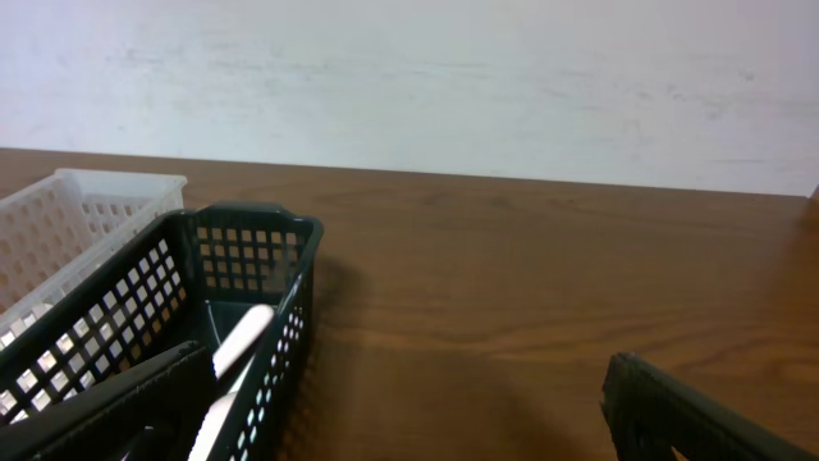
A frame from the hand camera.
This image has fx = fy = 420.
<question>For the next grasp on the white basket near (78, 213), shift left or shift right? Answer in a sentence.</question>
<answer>Relative to the end effector, the white basket near (78, 213) falls on the left.</answer>
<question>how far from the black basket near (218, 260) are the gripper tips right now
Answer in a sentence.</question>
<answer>The black basket near (218, 260) lies roughly 11.4 inches from the fingertips.</answer>
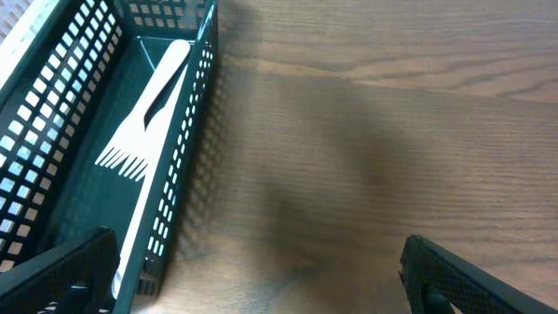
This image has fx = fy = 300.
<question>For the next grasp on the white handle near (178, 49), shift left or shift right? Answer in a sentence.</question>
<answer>Relative to the end effector, the white handle near (178, 49) falls on the left.</answer>
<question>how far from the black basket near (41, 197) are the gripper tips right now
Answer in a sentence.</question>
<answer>The black basket near (41, 197) lies roughly 8.5 inches from the fingertips.</answer>
